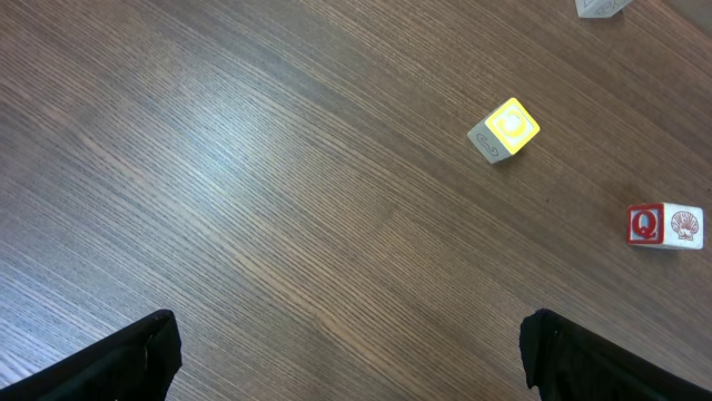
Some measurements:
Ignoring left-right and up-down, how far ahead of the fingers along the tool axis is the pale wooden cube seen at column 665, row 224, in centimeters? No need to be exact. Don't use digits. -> Fifteen centimetres.
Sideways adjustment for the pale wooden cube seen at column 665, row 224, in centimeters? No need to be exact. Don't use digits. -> Twenty-two centimetres to the right.
